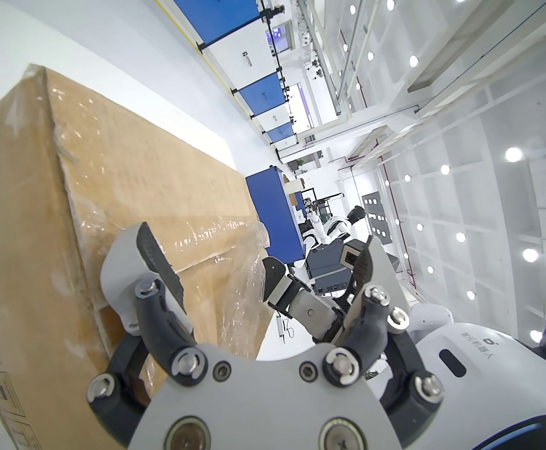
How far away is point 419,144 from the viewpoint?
540.6 centimetres

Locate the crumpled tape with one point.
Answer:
(242,255)

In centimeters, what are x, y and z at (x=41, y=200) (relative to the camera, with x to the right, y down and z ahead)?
(-9.8, -1.4, 8.2)

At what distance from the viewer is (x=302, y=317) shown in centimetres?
25.9

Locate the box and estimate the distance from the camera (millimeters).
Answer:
(107, 169), 113 millimeters

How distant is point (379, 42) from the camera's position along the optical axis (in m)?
4.70

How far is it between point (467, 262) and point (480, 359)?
6587 mm

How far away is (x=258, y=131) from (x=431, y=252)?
6.30m

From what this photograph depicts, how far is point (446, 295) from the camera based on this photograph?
18.877 feet

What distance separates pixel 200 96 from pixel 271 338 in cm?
324.1

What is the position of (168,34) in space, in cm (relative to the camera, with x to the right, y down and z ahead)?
(-110.5, -223.2, 215.6)

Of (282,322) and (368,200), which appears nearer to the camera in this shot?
(282,322)

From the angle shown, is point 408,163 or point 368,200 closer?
point 408,163

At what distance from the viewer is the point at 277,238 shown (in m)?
1.33

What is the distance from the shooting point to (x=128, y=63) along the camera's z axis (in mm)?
1437

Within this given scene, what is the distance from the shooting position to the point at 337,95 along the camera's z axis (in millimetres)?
6316

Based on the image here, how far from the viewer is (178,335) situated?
70 mm

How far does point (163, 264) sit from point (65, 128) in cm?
8.5

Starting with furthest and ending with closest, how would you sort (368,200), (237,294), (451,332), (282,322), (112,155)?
1. (368,200)
2. (282,322)
3. (451,332)
4. (237,294)
5. (112,155)
